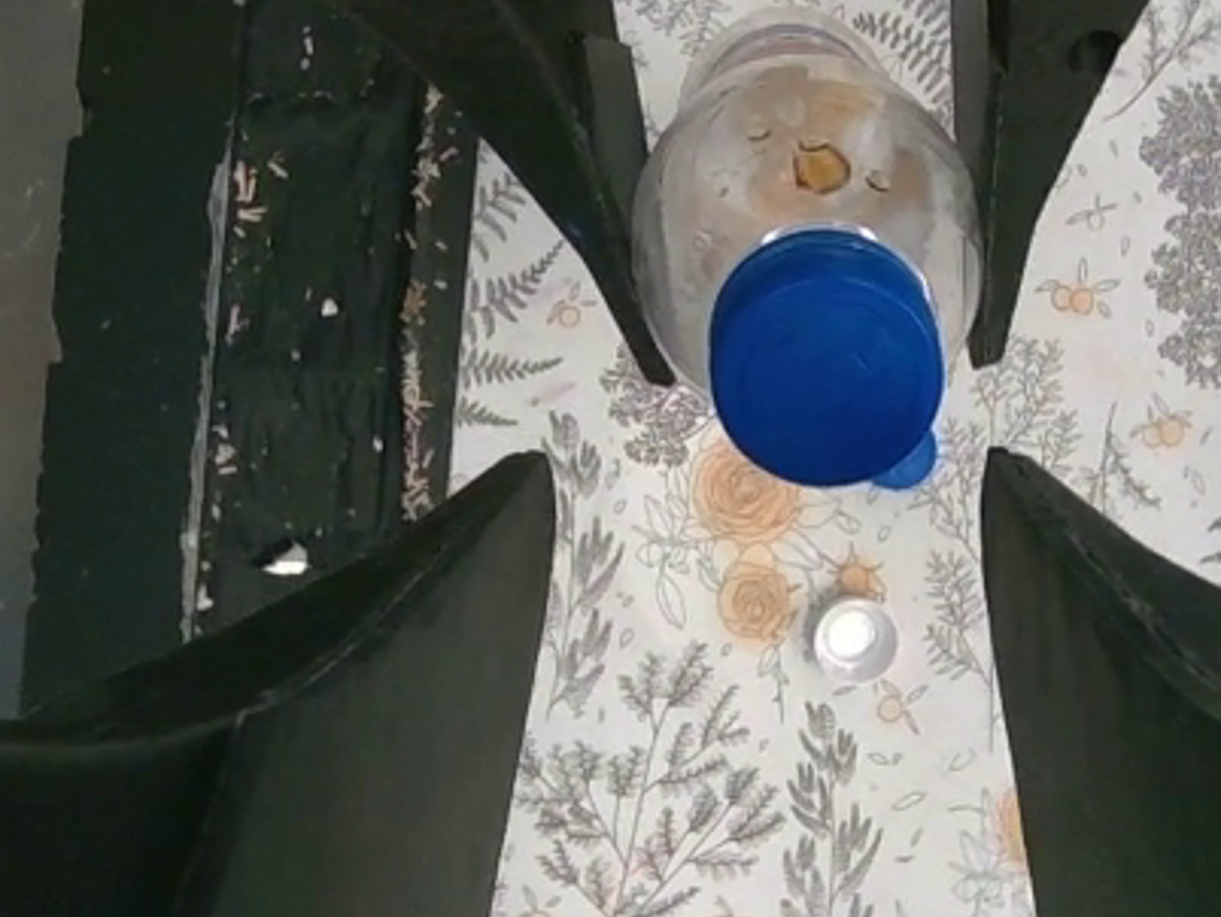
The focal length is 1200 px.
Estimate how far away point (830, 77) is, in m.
0.204
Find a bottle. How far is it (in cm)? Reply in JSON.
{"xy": [809, 232], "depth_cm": 15.6}
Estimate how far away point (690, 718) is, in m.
0.436
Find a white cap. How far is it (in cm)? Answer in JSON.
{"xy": [855, 642], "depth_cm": 43.8}
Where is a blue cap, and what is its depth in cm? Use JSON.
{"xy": [827, 362], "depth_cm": 14.8}
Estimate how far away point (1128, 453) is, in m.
0.456
